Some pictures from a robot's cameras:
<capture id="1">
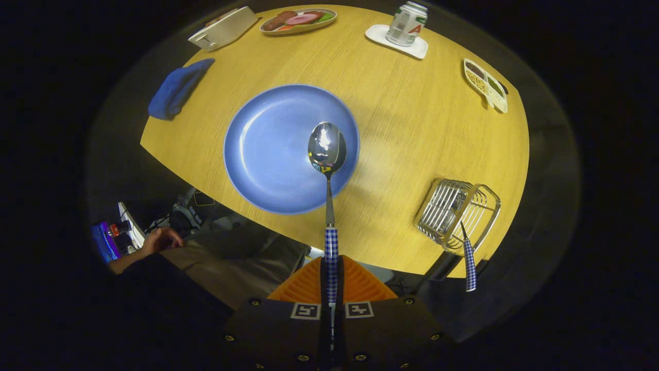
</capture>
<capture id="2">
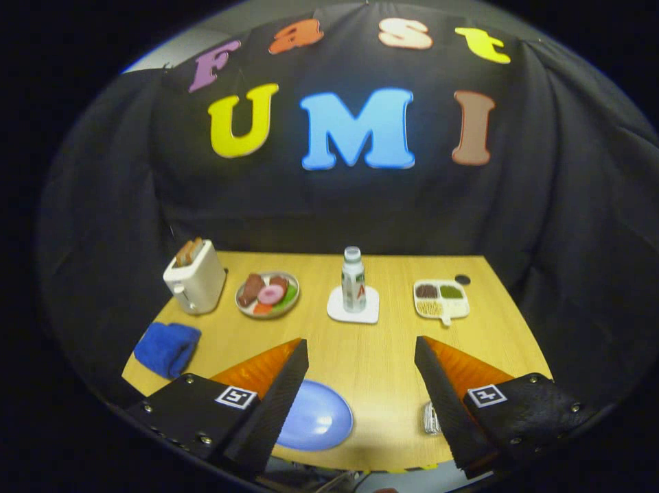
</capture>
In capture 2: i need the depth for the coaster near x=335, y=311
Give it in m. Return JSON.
{"estimate_m": 0.585}

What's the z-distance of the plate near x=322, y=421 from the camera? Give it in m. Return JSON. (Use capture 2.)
{"estimate_m": 0.291}

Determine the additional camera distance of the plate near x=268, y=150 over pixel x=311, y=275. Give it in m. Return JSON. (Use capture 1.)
{"estimate_m": 0.135}

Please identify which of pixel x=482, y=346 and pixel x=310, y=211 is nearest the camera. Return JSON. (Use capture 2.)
{"estimate": "pixel x=482, y=346"}

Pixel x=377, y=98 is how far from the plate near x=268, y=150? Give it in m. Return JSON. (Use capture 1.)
{"estimate_m": 0.198}

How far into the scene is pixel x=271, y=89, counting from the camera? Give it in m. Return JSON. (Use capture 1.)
{"estimate_m": 0.192}

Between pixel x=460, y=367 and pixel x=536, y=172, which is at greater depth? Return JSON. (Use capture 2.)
{"estimate": "pixel x=536, y=172"}

